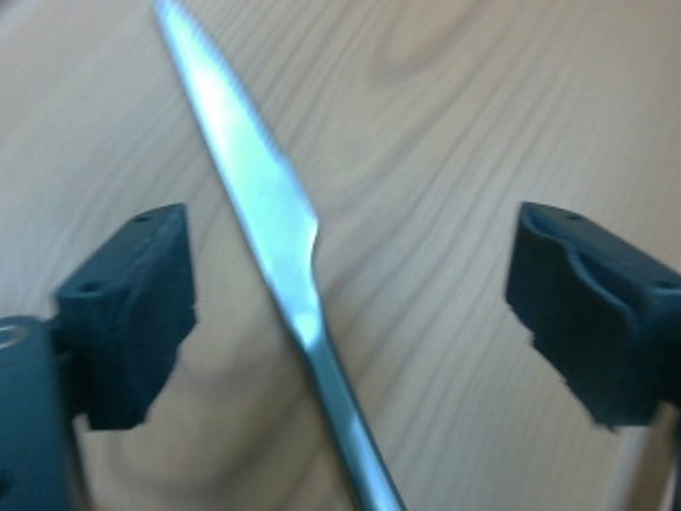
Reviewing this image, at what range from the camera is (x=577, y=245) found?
8.6cm

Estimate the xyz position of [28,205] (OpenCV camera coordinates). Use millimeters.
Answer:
(-95, -15, 135)

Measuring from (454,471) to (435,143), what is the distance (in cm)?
11.2

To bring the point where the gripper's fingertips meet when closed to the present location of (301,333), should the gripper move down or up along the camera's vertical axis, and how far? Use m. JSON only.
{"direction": "down", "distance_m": 0.029}

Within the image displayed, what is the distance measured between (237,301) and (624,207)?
0.15 meters

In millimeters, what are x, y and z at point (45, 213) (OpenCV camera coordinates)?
(-90, -13, 136)

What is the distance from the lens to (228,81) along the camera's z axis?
159mm

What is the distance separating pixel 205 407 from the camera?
0.13 m

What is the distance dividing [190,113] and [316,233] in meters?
0.06

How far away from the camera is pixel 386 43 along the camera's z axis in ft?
0.58

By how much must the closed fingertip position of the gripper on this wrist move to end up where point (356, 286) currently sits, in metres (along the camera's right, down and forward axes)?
(0.005, 0.015, 0.045)

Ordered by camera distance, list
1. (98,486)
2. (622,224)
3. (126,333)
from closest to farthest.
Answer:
(126,333) < (98,486) < (622,224)

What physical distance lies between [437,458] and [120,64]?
0.17 m

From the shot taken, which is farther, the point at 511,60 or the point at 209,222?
the point at 511,60

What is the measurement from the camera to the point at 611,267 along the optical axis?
0.08 metres

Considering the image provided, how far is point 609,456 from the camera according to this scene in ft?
0.51

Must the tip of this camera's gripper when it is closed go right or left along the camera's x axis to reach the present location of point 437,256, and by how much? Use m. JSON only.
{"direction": "right", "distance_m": 0.033}

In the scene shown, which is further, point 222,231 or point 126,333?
point 222,231

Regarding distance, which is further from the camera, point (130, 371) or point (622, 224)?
point (622, 224)

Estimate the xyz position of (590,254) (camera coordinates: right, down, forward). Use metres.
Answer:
(0.044, 0.000, 0.083)

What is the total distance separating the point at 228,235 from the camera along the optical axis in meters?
0.15

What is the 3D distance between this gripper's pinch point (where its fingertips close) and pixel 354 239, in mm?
49

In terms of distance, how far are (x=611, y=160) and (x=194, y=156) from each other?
15.9 centimetres

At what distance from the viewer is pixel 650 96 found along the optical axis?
0.20 metres

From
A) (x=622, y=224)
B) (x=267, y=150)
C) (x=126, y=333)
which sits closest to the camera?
(x=126, y=333)

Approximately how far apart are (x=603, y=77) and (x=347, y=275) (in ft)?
0.46

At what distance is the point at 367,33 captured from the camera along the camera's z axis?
6.93 inches
